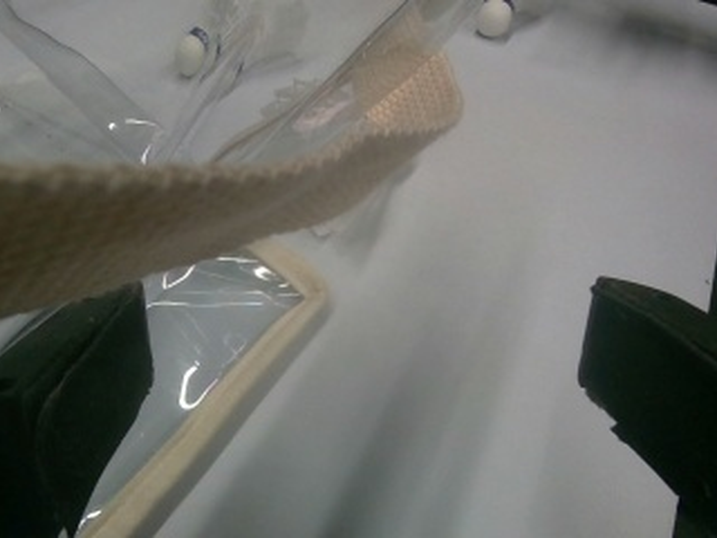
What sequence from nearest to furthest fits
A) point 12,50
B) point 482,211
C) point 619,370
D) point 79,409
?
point 79,409, point 619,370, point 482,211, point 12,50

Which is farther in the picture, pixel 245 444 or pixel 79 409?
pixel 245 444

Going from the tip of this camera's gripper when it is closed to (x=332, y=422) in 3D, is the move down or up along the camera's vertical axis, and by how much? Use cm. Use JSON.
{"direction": "down", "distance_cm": 4.5}

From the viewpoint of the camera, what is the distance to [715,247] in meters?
0.262

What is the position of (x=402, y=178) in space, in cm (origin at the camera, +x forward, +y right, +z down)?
(25.8, 2.2, -4.7)

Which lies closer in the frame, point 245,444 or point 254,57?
point 245,444

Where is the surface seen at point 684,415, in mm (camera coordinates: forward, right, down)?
(76, 48, 22)

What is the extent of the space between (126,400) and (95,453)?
1.1 centimetres

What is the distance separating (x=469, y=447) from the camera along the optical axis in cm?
17.0

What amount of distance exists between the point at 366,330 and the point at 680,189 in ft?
0.708

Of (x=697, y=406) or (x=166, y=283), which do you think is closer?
(x=697, y=406)

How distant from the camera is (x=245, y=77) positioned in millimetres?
302

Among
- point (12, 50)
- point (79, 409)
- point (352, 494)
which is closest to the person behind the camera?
point (79, 409)

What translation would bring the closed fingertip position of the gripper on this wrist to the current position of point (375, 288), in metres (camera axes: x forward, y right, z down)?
(0.094, 0.008, 0.001)

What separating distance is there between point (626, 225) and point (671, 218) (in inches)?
1.17

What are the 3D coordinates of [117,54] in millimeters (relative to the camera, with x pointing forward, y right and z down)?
(299, -155, -138)

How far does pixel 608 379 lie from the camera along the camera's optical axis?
0.294ft

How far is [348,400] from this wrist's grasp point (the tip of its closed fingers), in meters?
0.070

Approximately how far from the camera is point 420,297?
20.8cm

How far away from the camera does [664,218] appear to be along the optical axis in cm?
27.2

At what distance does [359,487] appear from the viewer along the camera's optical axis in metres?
0.154

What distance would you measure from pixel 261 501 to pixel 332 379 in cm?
4.8

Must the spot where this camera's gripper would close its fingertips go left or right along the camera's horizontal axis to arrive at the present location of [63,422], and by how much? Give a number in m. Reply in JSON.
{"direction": "left", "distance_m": 0.037}

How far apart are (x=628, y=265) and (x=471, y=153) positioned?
0.325 feet

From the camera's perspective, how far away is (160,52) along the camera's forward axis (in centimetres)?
30.8

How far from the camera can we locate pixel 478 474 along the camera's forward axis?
164 mm

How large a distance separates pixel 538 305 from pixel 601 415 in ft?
0.164
